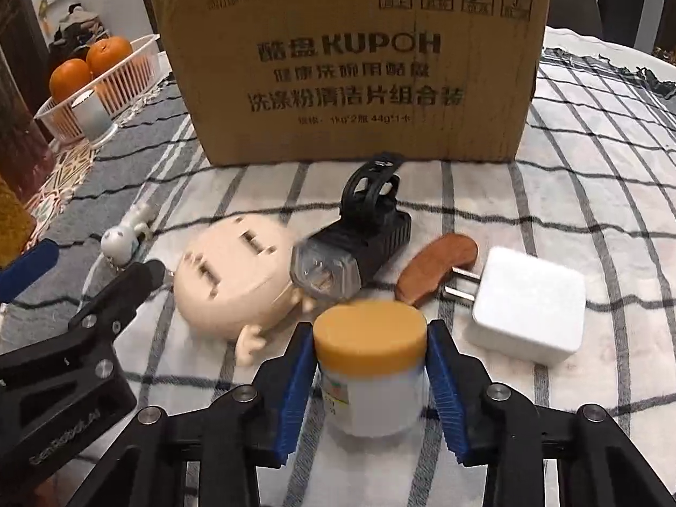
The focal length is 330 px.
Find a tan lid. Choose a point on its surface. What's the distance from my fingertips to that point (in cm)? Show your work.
Where the fingertips would meet: pixel (372, 336), depth ≈ 12.9 cm
Tan lid: pixel (365, 337), depth ≈ 10.2 cm
Ahead = object depth - fingertip depth = 10.2 - 12.9 = -2.7 cm
Right of the fingertips ≈ -0.2 cm
Down from the fingertips ≈ -0.7 cm
Distance = √(ahead² + right² + down²) = √((-2.7)² + (-0.2)² + (-0.7)²) = 2.8 cm
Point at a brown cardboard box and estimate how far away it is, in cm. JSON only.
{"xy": [348, 48], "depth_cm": 16.0}
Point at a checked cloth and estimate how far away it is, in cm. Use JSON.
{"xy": [623, 189], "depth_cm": 20.2}
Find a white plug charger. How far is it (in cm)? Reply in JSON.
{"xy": [530, 301], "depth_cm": 13.4}
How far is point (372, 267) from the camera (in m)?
0.14
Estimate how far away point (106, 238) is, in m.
0.17
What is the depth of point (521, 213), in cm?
19.2
